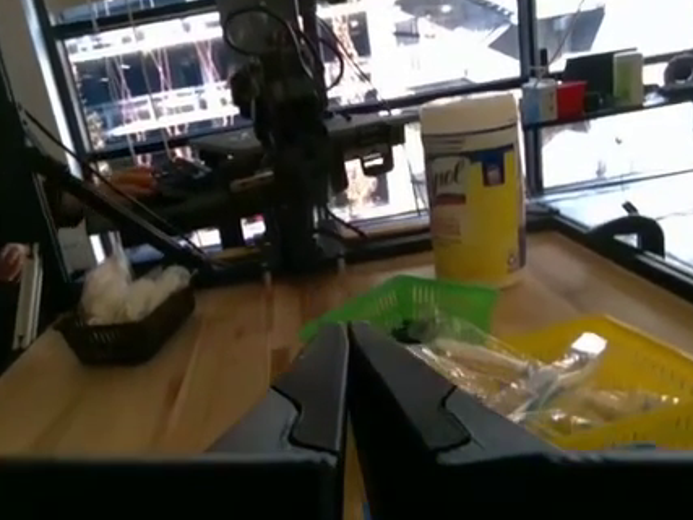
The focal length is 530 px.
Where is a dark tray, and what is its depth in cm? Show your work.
Location: (124, 345)
Opposite edges: (71, 347), (185, 320)
Apparent size = √((185 - 71)² + (347 - 320)²) = 117 px
Real size ≈ 12.9 cm
Distance = focal length × real size / apparent size = 530 × 12.9 / 117 = 58.4 cm
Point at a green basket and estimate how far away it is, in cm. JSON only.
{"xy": [409, 298], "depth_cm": 53.2}
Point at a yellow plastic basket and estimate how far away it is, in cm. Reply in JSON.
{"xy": [643, 364], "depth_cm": 35.0}
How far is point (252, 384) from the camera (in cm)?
49.0
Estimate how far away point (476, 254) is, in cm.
58.1
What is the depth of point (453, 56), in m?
3.442
